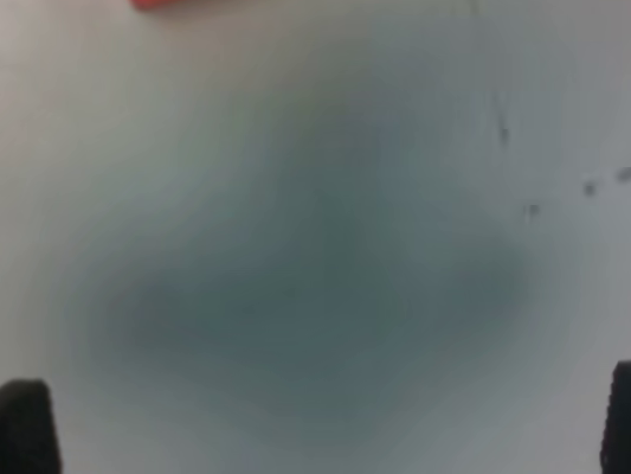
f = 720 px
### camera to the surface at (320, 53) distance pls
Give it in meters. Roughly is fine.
The depth is 0.22 m.

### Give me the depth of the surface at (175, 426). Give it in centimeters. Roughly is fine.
Roughly 23 cm.

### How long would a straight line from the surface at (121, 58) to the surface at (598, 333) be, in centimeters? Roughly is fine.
Straight line: 20 cm.

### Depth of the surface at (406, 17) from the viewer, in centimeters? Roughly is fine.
Approximately 23 cm.

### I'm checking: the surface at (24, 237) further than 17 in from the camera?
No.

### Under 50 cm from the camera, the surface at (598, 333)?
Yes.

